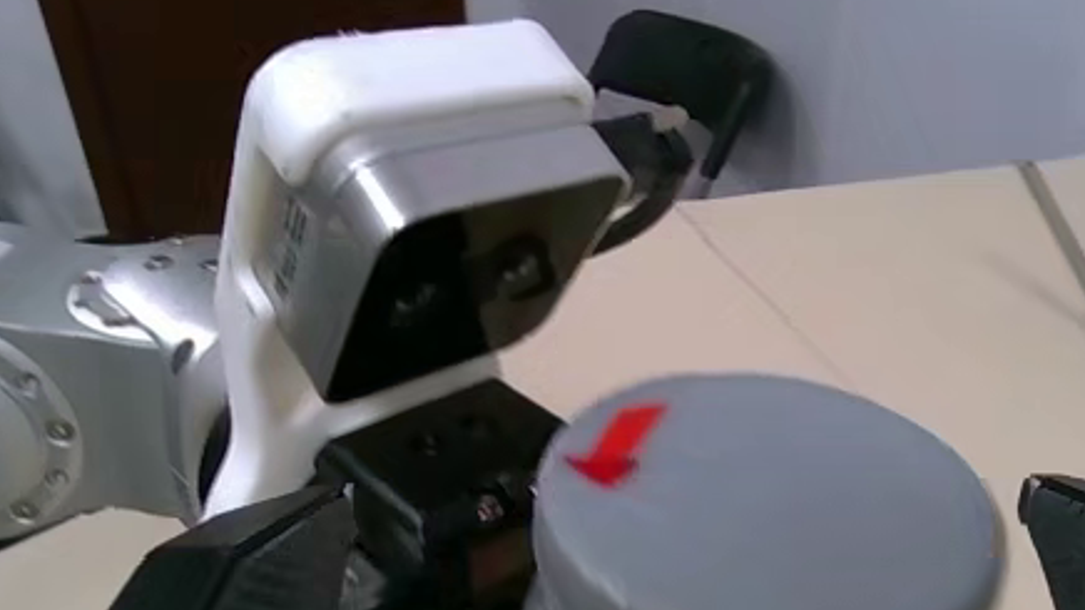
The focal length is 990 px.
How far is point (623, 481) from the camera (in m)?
0.101
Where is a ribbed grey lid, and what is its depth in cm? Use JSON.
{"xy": [790, 563], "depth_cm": 9.4}
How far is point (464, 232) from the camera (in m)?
0.122
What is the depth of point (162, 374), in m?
0.193
